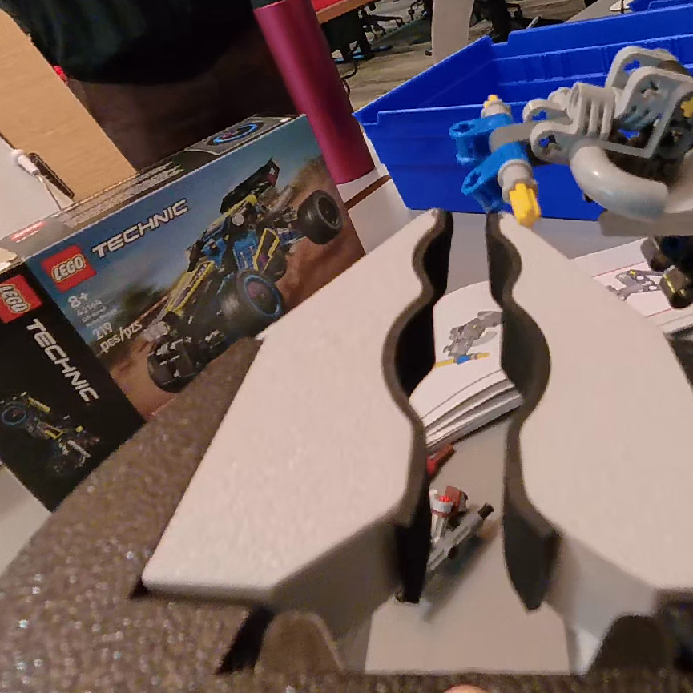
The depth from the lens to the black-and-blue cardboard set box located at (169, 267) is 420 millimetres.
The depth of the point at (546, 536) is 69 millimetres.
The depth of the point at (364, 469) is 79 millimetres.
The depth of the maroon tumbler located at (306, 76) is 684 millimetres.
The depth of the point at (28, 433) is 410 millimetres.
